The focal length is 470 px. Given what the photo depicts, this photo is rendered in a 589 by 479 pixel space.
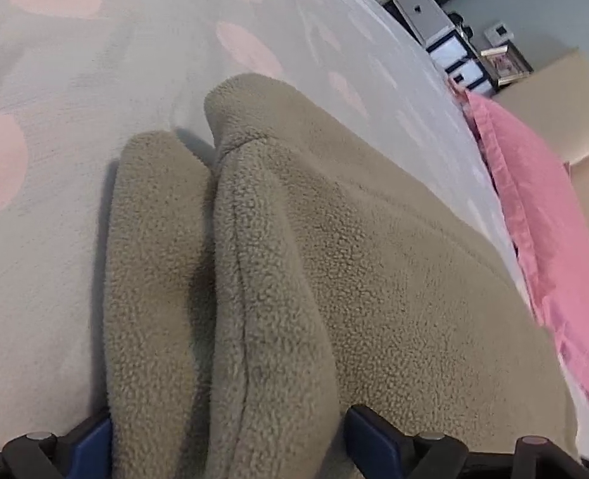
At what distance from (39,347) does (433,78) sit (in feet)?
4.00

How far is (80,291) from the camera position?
15.2 cm

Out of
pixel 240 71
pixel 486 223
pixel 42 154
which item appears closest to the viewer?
pixel 42 154

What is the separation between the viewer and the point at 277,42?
0.44 meters

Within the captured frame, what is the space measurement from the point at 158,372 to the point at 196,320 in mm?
22

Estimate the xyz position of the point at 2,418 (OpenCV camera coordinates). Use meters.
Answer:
(-0.082, 0.049, 0.110)

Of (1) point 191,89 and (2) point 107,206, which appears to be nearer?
(2) point 107,206

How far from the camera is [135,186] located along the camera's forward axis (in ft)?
0.54

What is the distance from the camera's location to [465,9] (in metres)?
2.17

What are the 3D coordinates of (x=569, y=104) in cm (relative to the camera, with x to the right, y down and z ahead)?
(98.6, -50.4, 145.2)

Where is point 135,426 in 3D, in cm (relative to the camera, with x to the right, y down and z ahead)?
(-4.1, 4.8, 11.2)

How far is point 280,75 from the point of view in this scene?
0.40 metres

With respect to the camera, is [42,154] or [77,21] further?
[77,21]

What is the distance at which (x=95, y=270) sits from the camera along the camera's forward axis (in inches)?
6.28

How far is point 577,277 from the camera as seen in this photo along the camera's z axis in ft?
2.96

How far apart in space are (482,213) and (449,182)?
0.13 meters

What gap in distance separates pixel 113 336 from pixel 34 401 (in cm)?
3.2

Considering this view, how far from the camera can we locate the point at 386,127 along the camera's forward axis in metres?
0.56

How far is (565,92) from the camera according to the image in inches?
58.30

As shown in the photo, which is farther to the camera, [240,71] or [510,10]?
[510,10]

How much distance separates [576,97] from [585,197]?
0.41m

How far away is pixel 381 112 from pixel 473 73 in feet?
4.41

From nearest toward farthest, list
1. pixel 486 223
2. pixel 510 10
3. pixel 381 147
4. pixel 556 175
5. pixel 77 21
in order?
pixel 77 21
pixel 381 147
pixel 486 223
pixel 556 175
pixel 510 10
